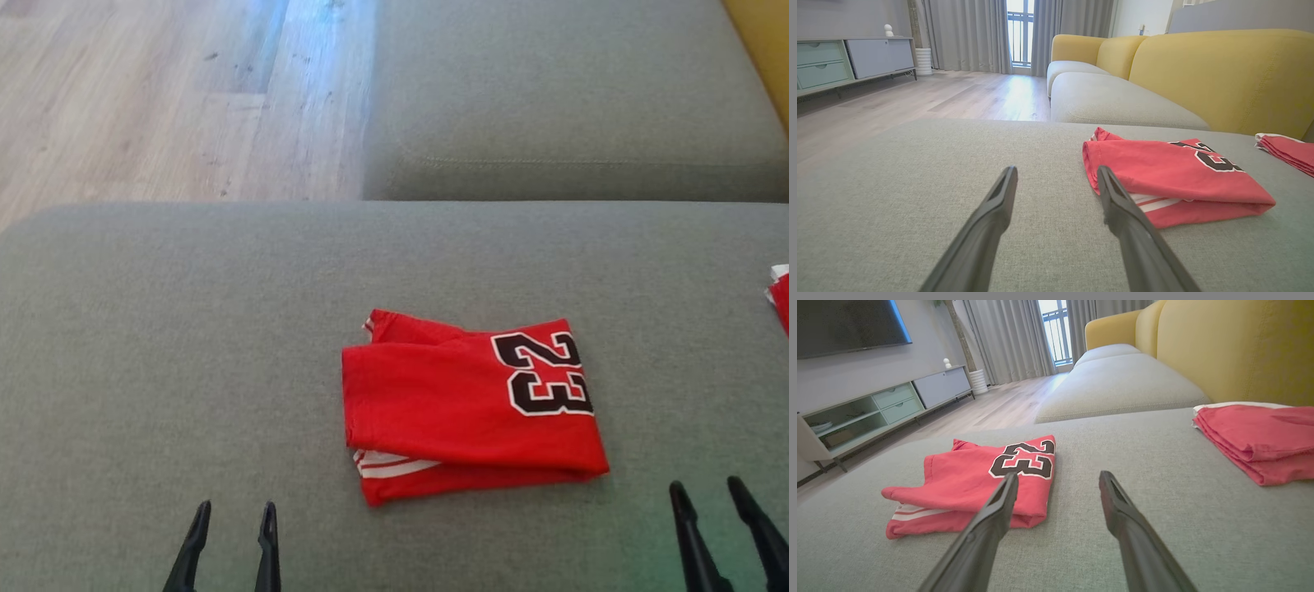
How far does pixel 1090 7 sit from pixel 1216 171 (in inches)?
146.93

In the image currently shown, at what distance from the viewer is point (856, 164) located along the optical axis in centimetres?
28.3

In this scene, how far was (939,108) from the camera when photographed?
5.412ft

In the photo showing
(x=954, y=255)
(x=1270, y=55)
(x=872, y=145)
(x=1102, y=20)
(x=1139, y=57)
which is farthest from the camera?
(x=1102, y=20)

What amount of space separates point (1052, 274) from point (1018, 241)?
44 millimetres

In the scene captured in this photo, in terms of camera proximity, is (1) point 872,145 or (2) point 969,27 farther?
(2) point 969,27

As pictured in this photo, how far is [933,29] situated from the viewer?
3249 mm

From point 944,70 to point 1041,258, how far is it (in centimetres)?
395.3

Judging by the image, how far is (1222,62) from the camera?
2.465ft

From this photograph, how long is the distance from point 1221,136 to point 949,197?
23.53 inches

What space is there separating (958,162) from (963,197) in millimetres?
80

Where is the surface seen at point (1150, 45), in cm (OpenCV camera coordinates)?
(62.8, -66.2, 134.5)

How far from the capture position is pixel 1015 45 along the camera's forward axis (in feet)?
11.867

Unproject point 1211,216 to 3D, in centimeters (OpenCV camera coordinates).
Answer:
(17.7, 8.0, 21.9)

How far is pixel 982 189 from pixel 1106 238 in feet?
0.499

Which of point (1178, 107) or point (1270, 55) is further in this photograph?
point (1178, 107)

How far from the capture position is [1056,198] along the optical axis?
0.782 ft

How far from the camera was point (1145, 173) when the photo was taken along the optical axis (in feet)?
0.835

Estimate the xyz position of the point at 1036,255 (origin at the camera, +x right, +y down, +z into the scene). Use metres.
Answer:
(-0.017, 0.099, 0.180)

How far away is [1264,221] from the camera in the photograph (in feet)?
0.748

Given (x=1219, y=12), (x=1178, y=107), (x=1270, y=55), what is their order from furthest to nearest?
(x=1219, y=12), (x=1178, y=107), (x=1270, y=55)

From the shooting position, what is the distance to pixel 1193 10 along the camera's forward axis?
1.374 metres

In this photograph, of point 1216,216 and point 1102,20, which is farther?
point 1102,20
